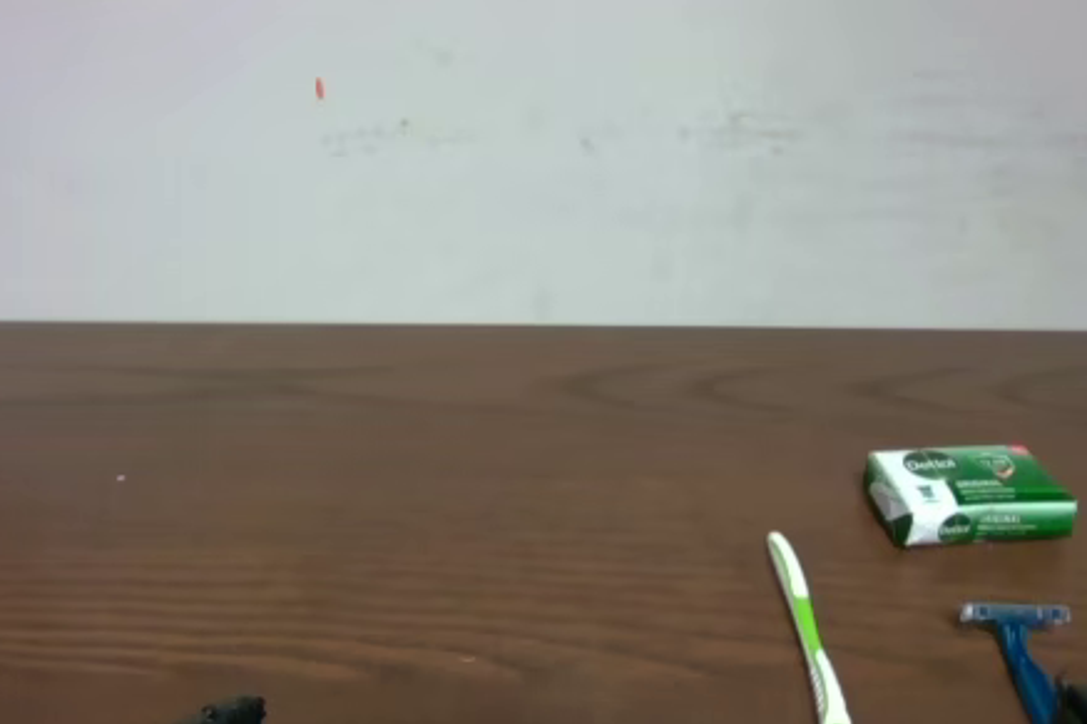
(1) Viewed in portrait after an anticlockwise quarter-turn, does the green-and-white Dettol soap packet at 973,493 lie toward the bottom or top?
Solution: Top
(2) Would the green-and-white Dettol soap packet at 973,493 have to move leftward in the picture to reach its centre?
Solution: Yes
